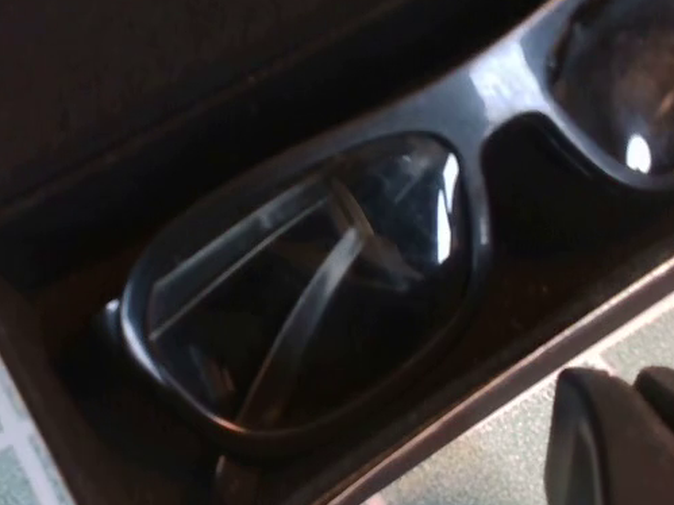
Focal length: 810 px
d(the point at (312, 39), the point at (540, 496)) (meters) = 0.091
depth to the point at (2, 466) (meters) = 0.150
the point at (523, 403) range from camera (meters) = 0.156
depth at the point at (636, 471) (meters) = 0.085
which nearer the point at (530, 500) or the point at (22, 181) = point at (22, 181)
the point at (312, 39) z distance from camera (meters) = 0.136
